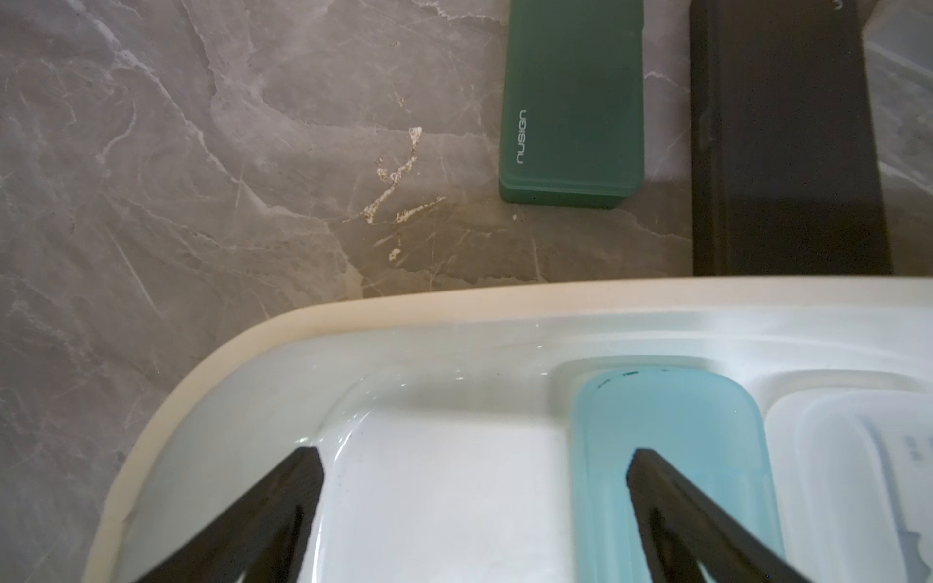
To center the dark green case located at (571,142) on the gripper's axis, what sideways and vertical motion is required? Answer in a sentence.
The offset is 5.0 centimeters right and 7.3 centimeters up.

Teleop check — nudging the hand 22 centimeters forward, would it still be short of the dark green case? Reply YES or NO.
NO.

